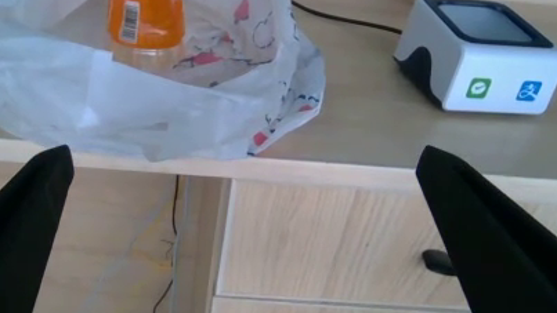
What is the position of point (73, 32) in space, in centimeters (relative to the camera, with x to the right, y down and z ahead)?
(-17.4, -10.7, 37.1)

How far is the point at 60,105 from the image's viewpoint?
0.192 m

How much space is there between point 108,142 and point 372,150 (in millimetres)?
194

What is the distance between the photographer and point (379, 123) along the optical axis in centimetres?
37.3

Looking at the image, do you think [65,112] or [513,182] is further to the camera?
[513,182]

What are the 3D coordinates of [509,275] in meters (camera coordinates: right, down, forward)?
(0.045, 0.024, 0.095)

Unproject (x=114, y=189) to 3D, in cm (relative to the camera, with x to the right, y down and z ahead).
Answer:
(-32.7, 6.6, 86.7)

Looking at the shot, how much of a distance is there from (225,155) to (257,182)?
6.5 centimetres

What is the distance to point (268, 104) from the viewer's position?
27.6 cm

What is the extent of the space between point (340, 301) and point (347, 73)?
211 mm

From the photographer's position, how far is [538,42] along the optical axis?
412 mm

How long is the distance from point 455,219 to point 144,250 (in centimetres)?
92.9

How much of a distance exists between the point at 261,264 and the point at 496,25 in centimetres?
29.3

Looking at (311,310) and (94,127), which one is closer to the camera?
(94,127)

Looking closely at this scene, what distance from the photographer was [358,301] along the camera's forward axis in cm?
40.8

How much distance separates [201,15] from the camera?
0.476 metres

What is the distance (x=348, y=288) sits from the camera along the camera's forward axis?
0.398 meters

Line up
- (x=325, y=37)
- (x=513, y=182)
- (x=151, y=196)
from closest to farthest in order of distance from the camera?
(x=513, y=182), (x=325, y=37), (x=151, y=196)

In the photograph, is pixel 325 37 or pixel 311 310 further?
pixel 325 37

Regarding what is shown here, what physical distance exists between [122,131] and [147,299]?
37.70 inches

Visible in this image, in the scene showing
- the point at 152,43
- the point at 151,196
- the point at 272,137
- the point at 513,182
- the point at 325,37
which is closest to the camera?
the point at 272,137

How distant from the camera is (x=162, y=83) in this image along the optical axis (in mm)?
187

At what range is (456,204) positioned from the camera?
11.7 centimetres
